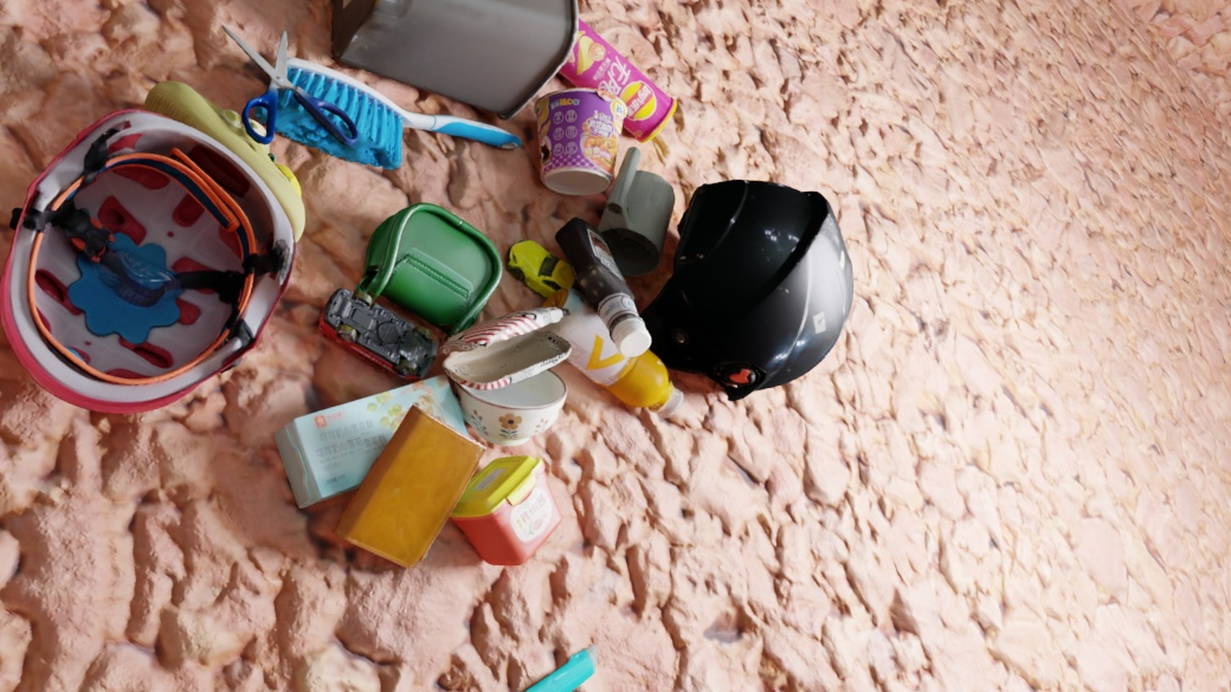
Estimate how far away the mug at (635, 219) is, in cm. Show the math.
Opposite edges: (636, 147), (627, 276)
Actual size across the view ≈ 15.4 cm
Size in the image = √((636 - 627)² + (276 - 147)²) = 129 px
Focal length ≈ 1090 px
Depth = focal length · actual size / size in the image = 1090 · 15.4 / 129 = 130.1 cm
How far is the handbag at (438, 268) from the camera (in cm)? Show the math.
Opposite edges: (371, 235), (493, 292)
Actual size across the view ≈ 13.7 cm
Size in the image = √((493 - 371)² + (292 - 235)²) = 135 px
Depth = focal length · actual size / size in the image = 1090 · 13.7 / 135 = 110.6 cm
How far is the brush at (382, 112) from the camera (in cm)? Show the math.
Opposite edges: (288, 60), (522, 144)
Actual size across the view ≈ 26.7 cm
Size in the image = √((522 - 288)² + (144 - 60)²) = 249 px
Depth = focal length · actual size / size in the image = 1090 · 26.7 / 249 = 116.9 cm
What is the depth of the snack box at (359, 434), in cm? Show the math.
Opposite edges: (284, 468), (458, 402)
Actual size across the view ≈ 17.3 cm
Size in the image = √((458 - 284)² + (468 - 402)²) = 186 px
Depth = focal length · actual size / size in the image = 1090 · 17.3 / 186 = 101.4 cm
